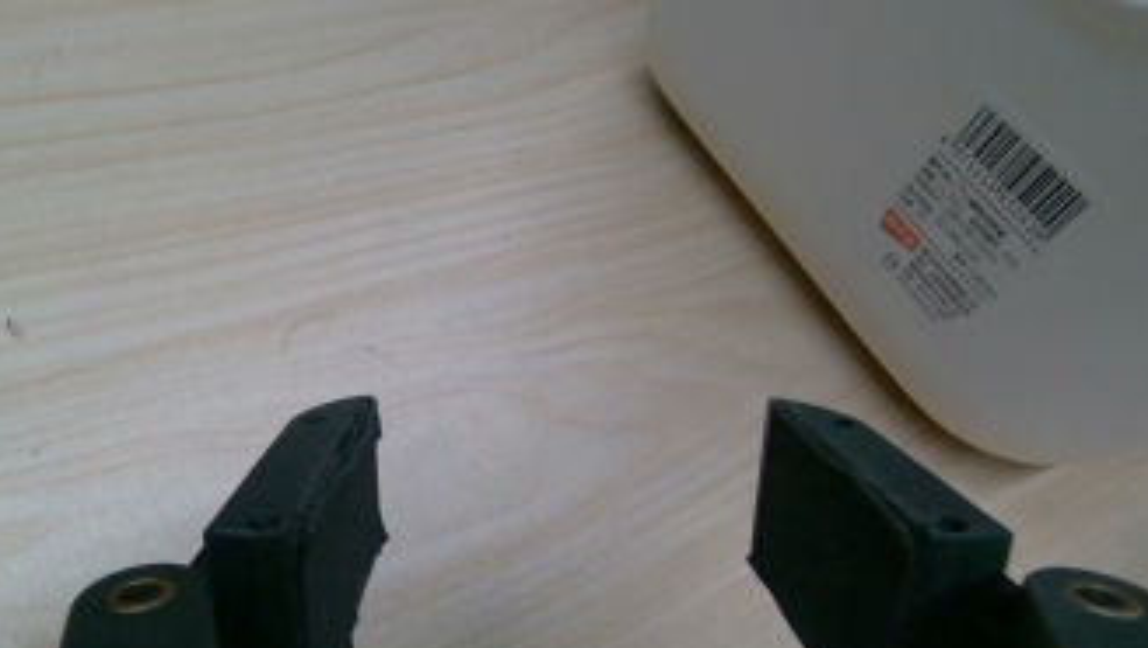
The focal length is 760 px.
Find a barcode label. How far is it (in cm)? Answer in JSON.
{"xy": [988, 145], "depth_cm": 12.9}
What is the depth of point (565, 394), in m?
0.16
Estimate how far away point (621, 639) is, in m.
0.14
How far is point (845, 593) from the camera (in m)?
0.08
